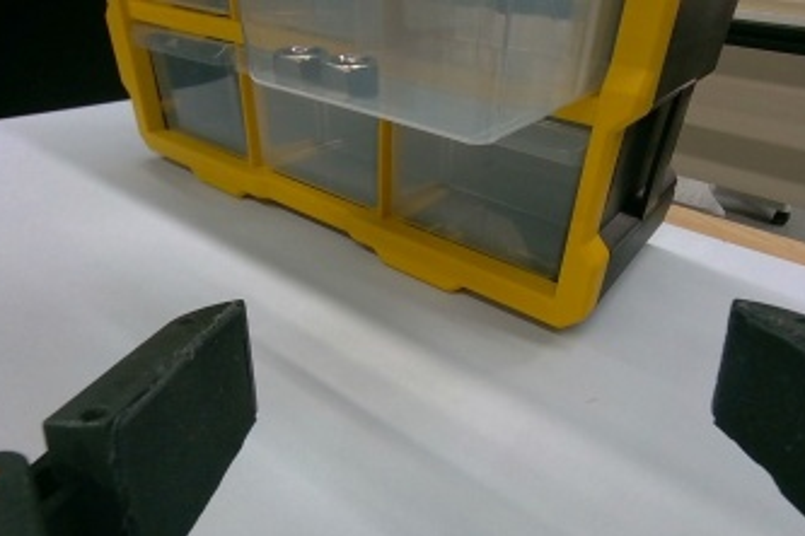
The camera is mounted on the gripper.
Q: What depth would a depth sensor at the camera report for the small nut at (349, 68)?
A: 17.9 cm
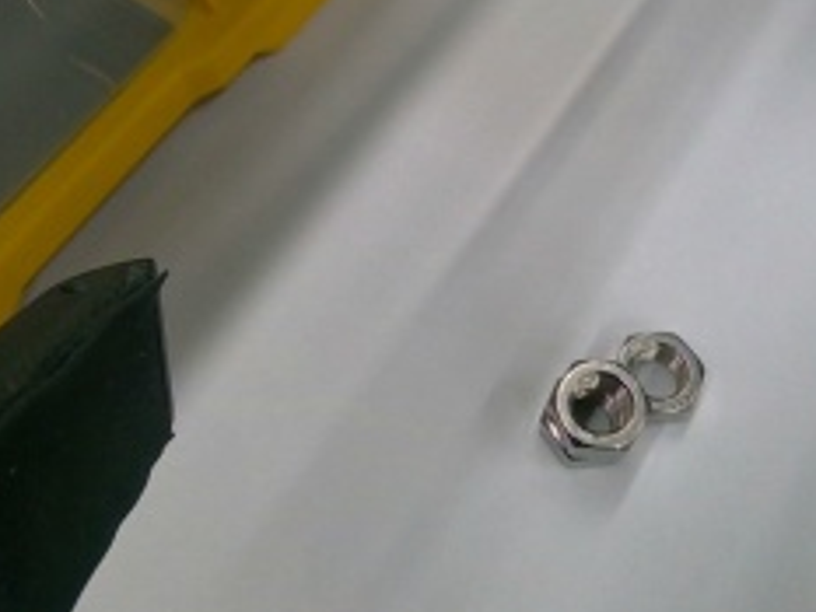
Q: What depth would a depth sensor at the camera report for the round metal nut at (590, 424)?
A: 18.5 cm
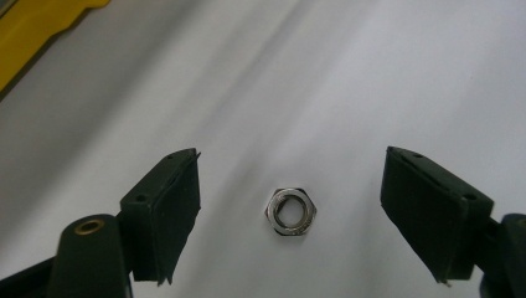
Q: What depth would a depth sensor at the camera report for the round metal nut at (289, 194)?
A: 12.5 cm
